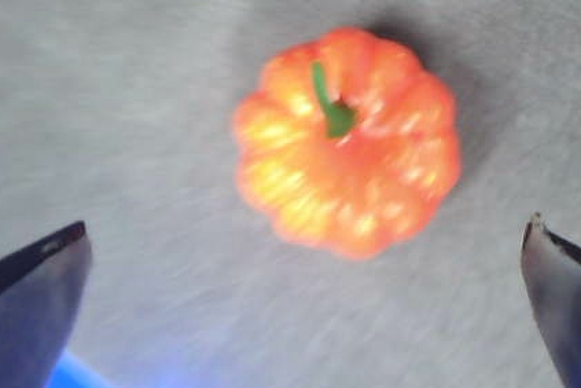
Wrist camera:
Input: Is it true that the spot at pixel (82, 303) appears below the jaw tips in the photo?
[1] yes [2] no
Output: [1]
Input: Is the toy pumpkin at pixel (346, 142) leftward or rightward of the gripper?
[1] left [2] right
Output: [2]
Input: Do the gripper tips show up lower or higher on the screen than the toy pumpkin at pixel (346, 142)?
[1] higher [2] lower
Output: [2]
